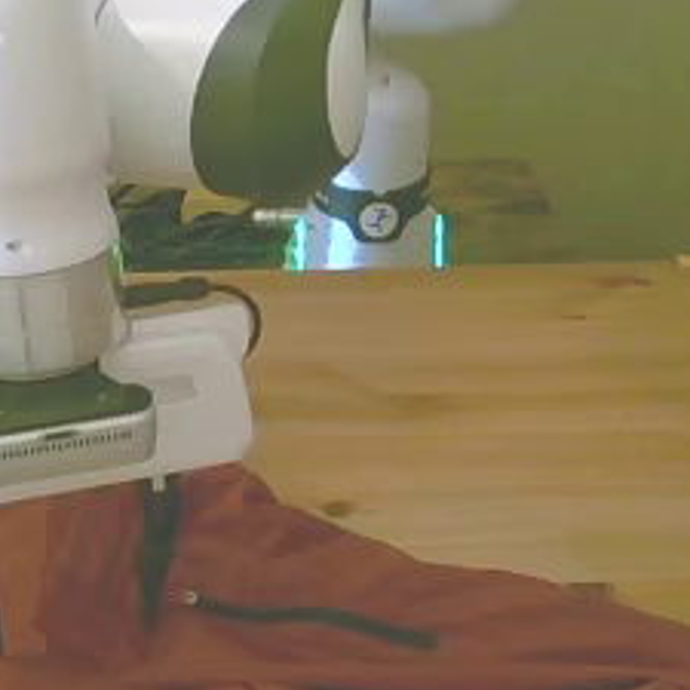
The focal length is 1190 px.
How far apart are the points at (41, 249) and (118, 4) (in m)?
0.126
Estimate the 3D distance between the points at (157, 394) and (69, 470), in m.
0.057
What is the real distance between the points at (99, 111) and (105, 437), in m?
0.158
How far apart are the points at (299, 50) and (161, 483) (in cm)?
22.3
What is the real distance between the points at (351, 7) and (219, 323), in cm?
15.6
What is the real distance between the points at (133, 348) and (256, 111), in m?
0.125
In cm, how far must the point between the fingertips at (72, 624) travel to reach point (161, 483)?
10.0
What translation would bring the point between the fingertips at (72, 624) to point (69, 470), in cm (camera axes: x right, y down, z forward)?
0.5, -8.7, -6.1
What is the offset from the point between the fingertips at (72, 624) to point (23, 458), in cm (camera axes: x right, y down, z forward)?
-1.6, -9.4, -6.9
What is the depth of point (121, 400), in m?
0.566
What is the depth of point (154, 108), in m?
0.524
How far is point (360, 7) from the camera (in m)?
0.548
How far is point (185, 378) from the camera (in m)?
0.569
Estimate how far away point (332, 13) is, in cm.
51.2
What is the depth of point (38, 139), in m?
0.476
